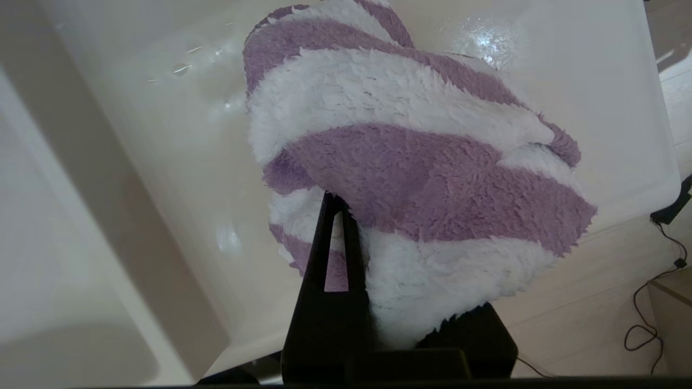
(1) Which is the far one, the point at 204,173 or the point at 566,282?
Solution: The point at 566,282.
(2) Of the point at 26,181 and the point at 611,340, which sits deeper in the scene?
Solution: The point at 611,340.
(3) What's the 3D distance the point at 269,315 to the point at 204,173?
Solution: 126 millimeters.
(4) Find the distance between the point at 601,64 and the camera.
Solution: 232 millimeters.
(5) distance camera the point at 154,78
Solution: 243 millimeters.
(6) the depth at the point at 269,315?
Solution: 287 millimeters.
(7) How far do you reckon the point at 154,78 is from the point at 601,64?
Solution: 308 millimeters.
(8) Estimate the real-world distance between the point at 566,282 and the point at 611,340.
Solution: 295 millimeters.
